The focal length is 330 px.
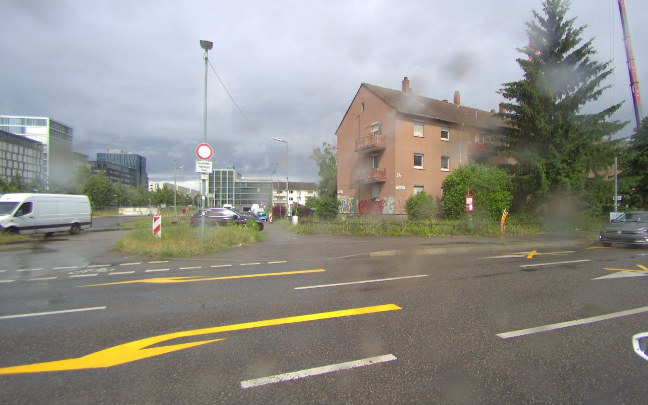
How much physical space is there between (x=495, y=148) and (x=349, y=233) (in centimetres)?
1905

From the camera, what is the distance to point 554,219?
825 inches

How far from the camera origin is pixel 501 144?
2969cm

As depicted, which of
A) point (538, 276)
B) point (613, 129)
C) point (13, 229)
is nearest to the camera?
point (538, 276)

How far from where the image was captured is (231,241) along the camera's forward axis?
40.8 feet

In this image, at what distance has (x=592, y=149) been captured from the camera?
87.3ft

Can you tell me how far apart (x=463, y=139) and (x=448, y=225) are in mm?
18146

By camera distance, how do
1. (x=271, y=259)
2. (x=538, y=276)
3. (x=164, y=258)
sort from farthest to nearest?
1. (x=164, y=258)
2. (x=271, y=259)
3. (x=538, y=276)

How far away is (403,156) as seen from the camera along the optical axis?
28691 millimetres

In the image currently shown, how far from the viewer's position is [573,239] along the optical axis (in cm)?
1468

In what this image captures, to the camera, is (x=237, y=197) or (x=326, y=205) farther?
(x=326, y=205)

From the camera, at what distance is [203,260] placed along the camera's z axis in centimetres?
1174

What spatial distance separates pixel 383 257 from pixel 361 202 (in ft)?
71.9

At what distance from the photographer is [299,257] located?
31.5 ft

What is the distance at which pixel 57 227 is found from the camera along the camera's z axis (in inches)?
822

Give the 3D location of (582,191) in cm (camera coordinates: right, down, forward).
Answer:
(1898, -95, 2462)

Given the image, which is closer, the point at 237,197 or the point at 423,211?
the point at 237,197

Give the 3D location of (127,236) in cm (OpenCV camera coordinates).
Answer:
(-735, 112, 1227)

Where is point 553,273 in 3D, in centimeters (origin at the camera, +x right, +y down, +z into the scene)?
(488, 142, 716)

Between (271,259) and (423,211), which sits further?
(423,211)

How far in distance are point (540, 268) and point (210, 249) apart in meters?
9.66

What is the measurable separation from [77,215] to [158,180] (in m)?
15.6

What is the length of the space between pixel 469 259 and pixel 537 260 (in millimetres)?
1790
